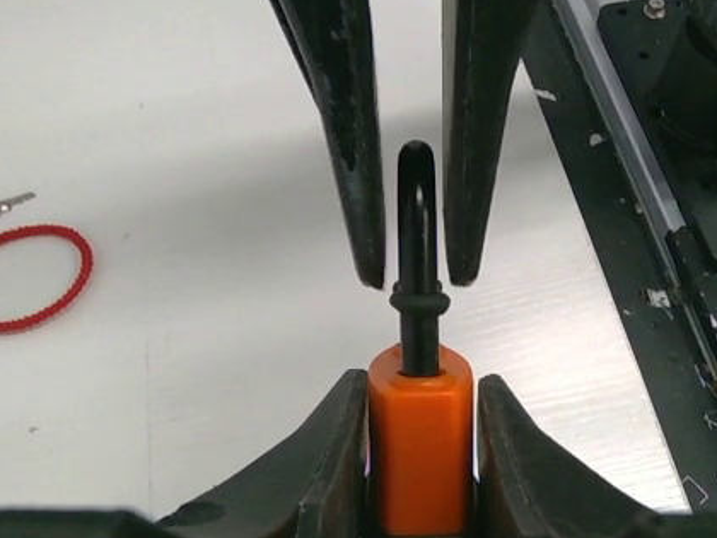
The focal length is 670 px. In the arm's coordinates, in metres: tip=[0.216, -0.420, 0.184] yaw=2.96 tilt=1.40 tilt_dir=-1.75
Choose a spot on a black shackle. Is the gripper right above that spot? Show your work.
Black shackle: pixel (415, 226)
Where the gripper would land: (422, 386)
Gap right in the picture ≈ 0.001 m
Gap up in the picture ≈ 0.011 m
Picture right, in the arm's axes = (cos(yaw), sin(yaw)) = (cos(2.96), sin(2.96)) = (-0.984, 0.181)
Picture up, in the arm's axes = (-sin(yaw), cos(yaw)) = (-0.181, -0.984)
Move = gap right × picture right + gap up × picture up = 0.001 × (-0.984, 0.181) + 0.011 × (-0.181, -0.984) = (-0.003, -0.011) m
Target = tip + move = (0.216, -0.420) + (-0.003, -0.011) = (0.213, -0.431) m
Length of the move = √((-0.003)² + (-0.011)²) = 0.011 m
Lined up (within 0.02 m)? 0.011 < 0.02, so yes
